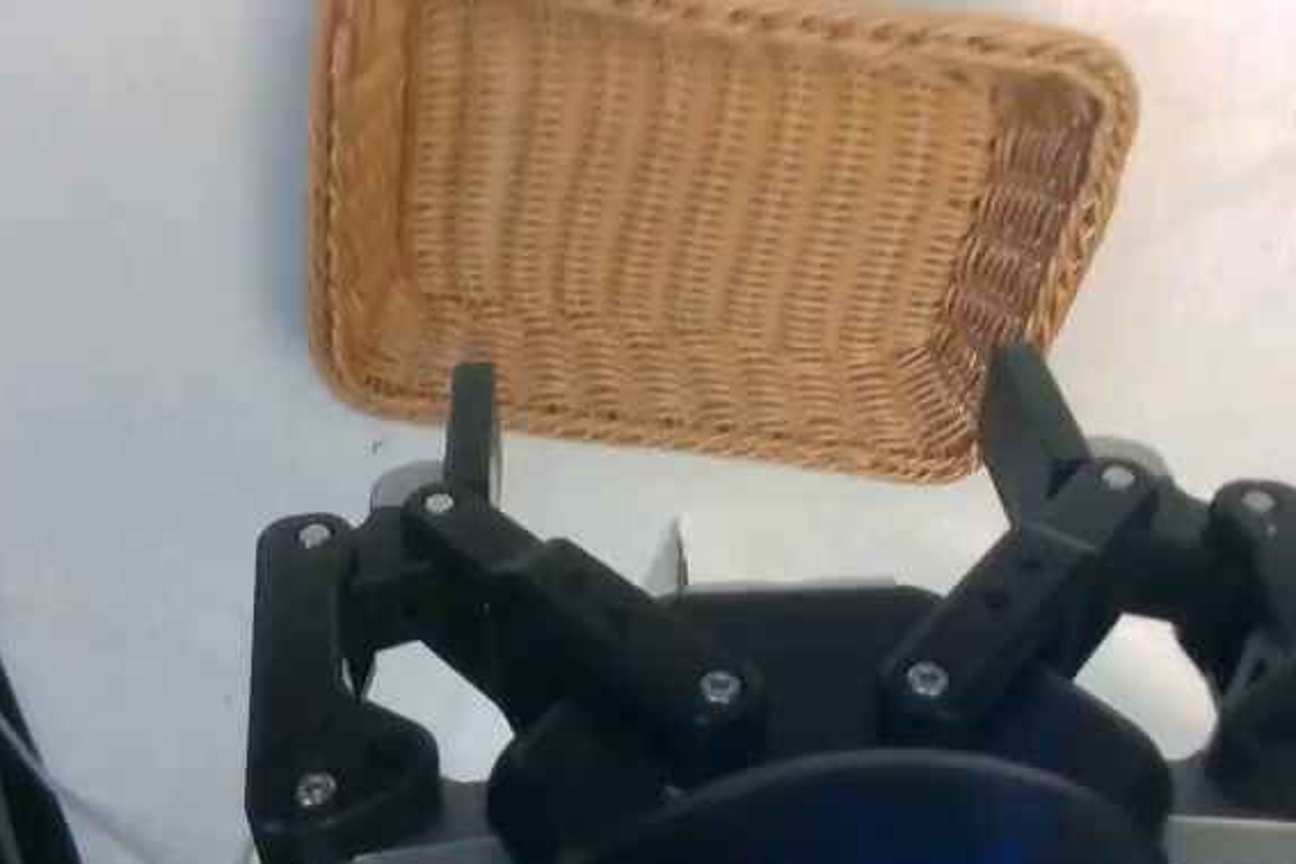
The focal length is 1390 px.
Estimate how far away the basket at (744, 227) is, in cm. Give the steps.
Real size ~ 30.0 cm
Edges: (308, 194), (1089, 261)
Apparent size = sqrt((1089 - 308)**2 + (261 - 194)**2) = 784 px
Distance from the camera = focal length * real size / apparent size = 1390 * 30.0 / 784 = 53.2 cm
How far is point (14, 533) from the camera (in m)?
0.721
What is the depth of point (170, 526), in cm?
71.8
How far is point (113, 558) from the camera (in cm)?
73.3
